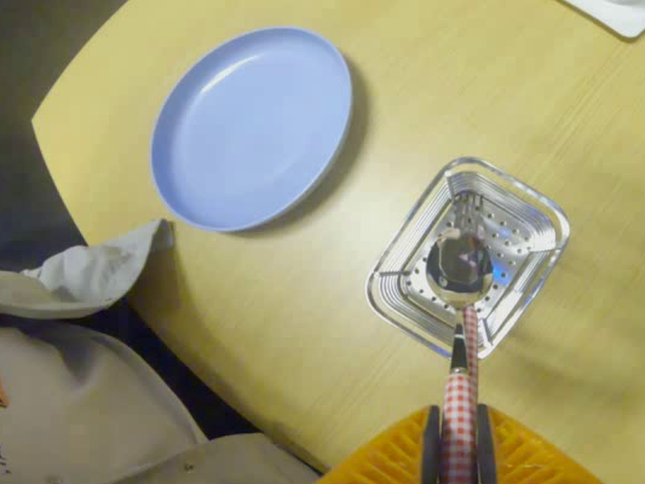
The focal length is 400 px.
The blue plate at (253, 125) sits 36 cm from the camera.
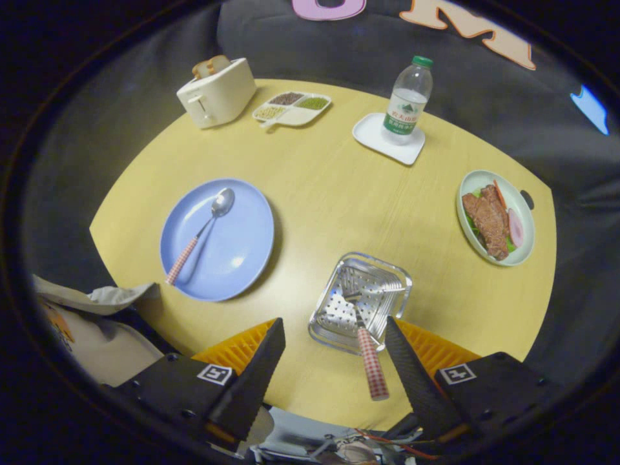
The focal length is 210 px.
The divided white dish at (298, 117) sits 39 cm from the camera.
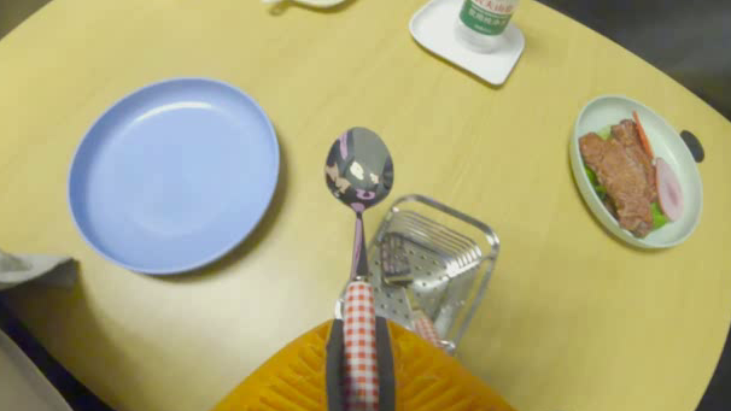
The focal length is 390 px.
The round blue plate at (174, 175) sits 34 cm from the camera.
